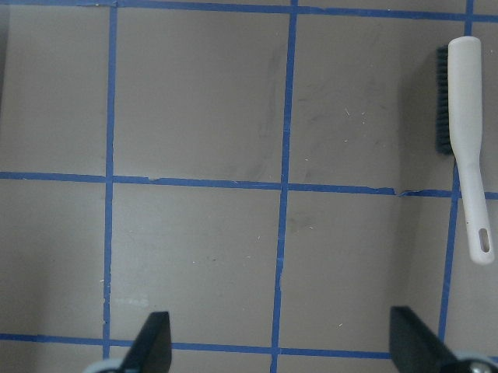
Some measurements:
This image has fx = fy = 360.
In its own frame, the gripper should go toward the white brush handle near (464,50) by 10 inches to the right and 8 inches up.
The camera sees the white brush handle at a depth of 17 inches.
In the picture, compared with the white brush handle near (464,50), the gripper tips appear lower.
